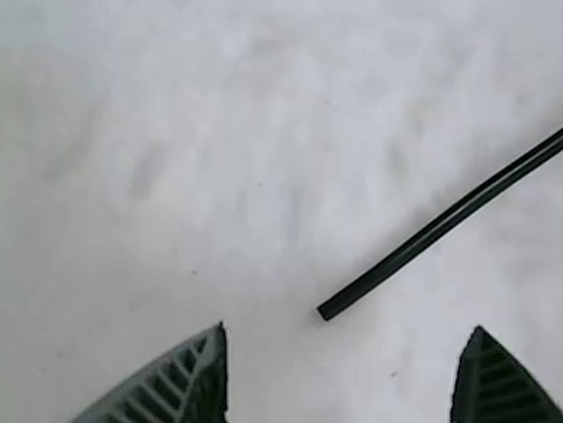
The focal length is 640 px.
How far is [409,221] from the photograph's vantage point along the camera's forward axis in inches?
5.72

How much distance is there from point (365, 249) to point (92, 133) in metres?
0.071

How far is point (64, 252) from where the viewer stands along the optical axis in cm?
15.2

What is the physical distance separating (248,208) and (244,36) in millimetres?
42

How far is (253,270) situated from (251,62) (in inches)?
1.95

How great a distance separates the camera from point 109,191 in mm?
153

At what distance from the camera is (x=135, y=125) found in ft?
0.507

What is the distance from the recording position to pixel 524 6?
5.89 inches

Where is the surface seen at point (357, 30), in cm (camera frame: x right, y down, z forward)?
(1.8, -4.2, 15.3)

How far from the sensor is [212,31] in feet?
0.512

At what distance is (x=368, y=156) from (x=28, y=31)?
90mm

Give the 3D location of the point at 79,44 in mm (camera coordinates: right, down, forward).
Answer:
(-50, -41, 159)

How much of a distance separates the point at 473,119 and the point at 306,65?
0.131 feet

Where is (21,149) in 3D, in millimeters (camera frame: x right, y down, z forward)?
(-64, -15, 156)

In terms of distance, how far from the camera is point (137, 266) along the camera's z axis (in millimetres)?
149

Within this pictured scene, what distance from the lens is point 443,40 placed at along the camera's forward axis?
0.150 m

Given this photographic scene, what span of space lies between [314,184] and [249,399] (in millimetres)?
51

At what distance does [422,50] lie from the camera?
0.494 ft
